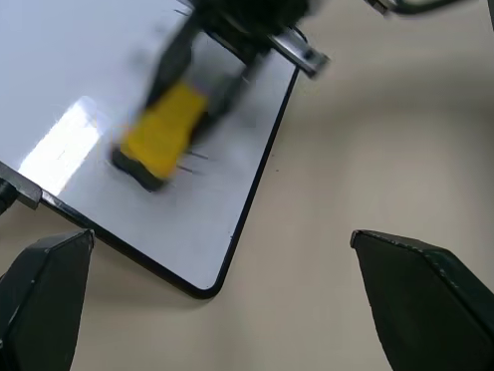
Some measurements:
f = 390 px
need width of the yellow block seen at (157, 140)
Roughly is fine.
3 centimetres
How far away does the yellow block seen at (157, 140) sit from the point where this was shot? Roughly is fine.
21 centimetres
